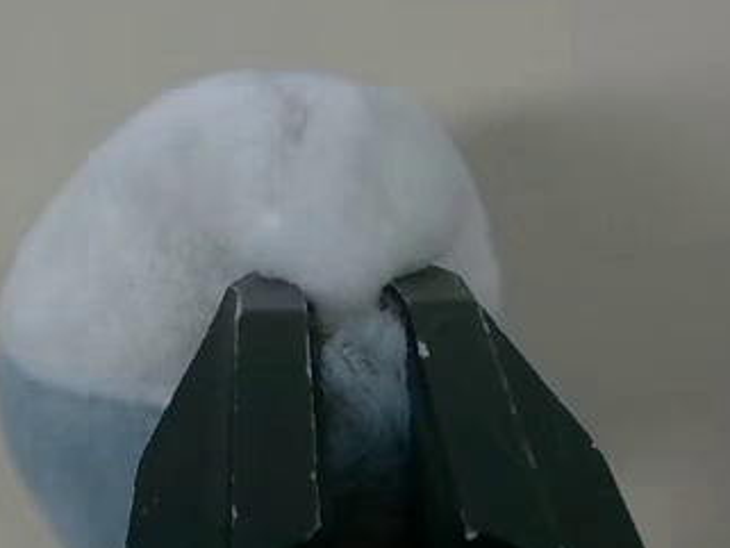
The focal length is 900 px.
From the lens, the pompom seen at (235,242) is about 0.094m away.
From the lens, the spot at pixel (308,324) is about 0.082m away.
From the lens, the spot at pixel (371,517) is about 0.080m away.
